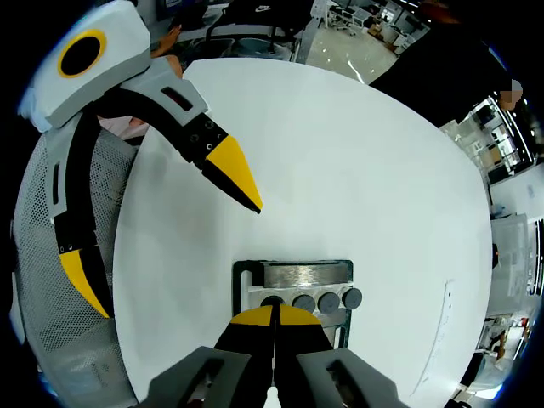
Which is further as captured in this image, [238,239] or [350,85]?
[350,85]

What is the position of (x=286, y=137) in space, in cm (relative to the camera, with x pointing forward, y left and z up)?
(23.0, -1.8, 10.9)

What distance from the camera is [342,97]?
271mm

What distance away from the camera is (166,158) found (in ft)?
0.657

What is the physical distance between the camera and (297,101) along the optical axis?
0.821 feet

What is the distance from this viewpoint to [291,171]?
21.8 centimetres

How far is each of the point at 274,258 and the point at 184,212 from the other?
116 mm

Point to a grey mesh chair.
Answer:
[33,255]

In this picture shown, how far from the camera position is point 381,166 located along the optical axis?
0.800ft

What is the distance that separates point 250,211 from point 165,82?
0.155 meters

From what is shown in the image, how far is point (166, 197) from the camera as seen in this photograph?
7.48 inches

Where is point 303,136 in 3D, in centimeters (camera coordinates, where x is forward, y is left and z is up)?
(23.4, -4.1, 11.3)

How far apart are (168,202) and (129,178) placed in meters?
0.083

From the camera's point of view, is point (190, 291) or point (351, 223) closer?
point (190, 291)

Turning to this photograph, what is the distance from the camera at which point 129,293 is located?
0.511 feet

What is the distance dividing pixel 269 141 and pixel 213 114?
0.324ft

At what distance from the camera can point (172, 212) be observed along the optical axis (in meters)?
0.187

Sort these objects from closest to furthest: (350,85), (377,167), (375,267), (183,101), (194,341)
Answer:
(183,101) → (194,341) → (375,267) → (377,167) → (350,85)
